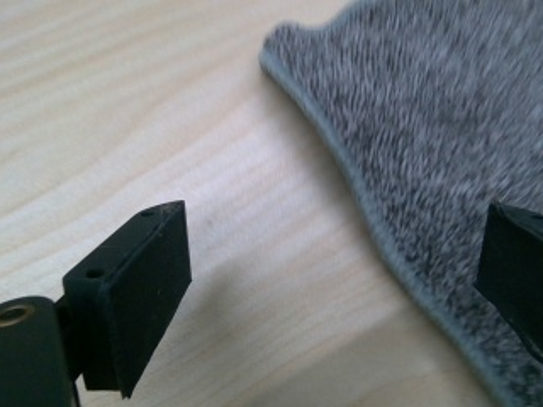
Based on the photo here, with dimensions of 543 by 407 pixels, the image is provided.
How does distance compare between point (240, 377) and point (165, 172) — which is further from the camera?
point (165, 172)

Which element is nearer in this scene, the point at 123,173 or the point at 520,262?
the point at 520,262

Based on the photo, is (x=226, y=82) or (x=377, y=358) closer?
(x=377, y=358)

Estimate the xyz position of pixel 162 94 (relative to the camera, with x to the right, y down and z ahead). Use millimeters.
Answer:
(-42, -42, 146)

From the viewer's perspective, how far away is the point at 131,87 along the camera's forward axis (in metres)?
0.148

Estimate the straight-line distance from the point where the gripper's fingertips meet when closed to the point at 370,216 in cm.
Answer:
1.3

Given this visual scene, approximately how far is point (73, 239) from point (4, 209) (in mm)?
28

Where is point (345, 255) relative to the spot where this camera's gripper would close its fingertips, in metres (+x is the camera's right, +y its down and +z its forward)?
(0.004, 0.009, 0.003)

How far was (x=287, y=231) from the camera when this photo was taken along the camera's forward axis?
4.73 inches

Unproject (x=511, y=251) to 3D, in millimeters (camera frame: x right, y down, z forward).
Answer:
(53, 11, 77)

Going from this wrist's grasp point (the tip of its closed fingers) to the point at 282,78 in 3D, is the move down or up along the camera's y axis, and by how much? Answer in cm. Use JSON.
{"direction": "up", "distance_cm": 5.4}

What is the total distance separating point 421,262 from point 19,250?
0.128m

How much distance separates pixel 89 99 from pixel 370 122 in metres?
0.107

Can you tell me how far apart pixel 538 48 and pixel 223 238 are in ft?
0.461

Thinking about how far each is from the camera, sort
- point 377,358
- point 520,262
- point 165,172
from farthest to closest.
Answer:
point 165,172, point 377,358, point 520,262

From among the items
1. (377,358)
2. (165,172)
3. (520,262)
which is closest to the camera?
(520,262)

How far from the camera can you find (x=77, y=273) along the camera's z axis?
66 mm

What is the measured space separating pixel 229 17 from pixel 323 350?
0.138m

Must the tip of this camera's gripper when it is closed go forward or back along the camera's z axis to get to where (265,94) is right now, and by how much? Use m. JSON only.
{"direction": "forward", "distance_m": 0.030}

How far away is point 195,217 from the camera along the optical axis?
4.91 inches

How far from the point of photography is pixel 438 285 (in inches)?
4.13

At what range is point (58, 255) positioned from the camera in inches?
4.84

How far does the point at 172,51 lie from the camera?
0.506ft

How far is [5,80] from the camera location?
15.4cm

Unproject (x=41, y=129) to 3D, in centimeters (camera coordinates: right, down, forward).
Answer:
(-8.5, -2.7, 14.3)

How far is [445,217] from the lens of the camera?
108 millimetres
